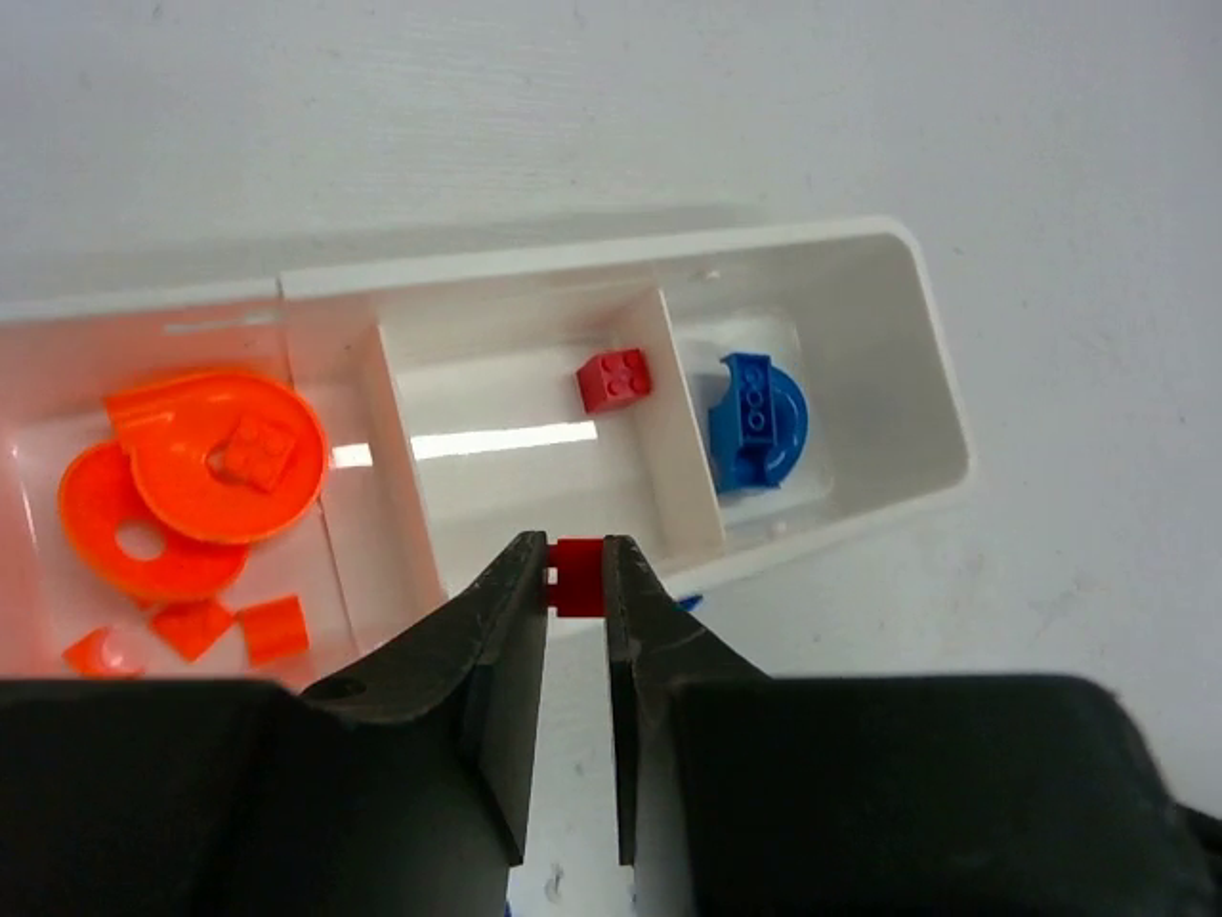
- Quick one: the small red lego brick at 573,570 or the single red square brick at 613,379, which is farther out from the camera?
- The single red square brick.
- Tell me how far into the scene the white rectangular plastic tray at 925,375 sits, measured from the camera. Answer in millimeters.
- 254 mm.
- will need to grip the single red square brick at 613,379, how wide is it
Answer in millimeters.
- 26 mm.
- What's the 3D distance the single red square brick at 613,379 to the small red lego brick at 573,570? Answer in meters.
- 0.106 m.
